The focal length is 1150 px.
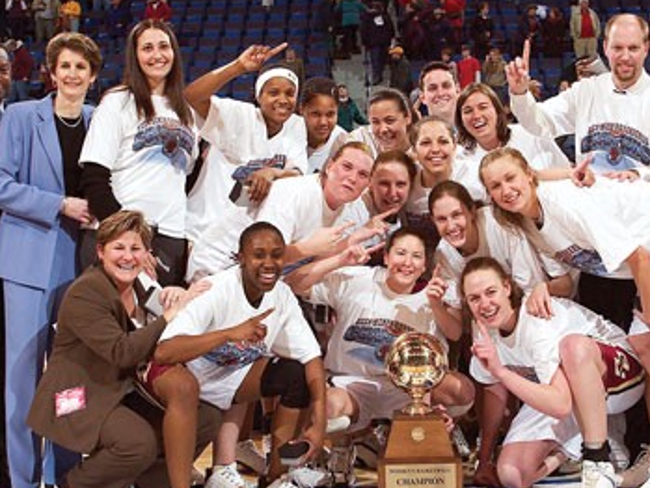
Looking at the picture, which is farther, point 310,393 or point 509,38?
point 509,38

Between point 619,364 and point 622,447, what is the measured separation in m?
0.53

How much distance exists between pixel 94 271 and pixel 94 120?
26.1 inches

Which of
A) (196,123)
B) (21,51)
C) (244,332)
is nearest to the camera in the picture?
(244,332)

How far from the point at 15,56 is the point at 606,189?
12.4 meters

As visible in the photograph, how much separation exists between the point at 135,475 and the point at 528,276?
70.5 inches

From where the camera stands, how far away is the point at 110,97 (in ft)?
15.1

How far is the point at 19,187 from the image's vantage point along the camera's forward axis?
14.5ft

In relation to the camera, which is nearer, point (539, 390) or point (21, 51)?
point (539, 390)

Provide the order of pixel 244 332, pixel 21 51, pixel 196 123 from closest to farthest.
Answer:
1. pixel 244 332
2. pixel 196 123
3. pixel 21 51

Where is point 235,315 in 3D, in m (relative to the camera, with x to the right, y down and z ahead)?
(-0.34, 0.27, 4.36)

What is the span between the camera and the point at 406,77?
45.4 ft

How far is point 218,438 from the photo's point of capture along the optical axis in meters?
4.61

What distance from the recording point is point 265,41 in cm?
1670

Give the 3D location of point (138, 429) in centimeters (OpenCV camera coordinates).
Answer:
(-68, 68, 422)

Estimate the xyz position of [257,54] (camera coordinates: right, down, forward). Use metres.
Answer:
(-0.28, -0.80, 4.90)

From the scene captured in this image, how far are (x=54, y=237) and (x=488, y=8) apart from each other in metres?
13.2

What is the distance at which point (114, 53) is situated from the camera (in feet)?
53.7

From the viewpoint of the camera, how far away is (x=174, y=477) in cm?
412

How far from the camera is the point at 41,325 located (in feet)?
14.8

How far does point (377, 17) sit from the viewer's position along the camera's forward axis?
14.9m

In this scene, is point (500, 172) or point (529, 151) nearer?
point (500, 172)

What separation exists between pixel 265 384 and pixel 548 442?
1.20m
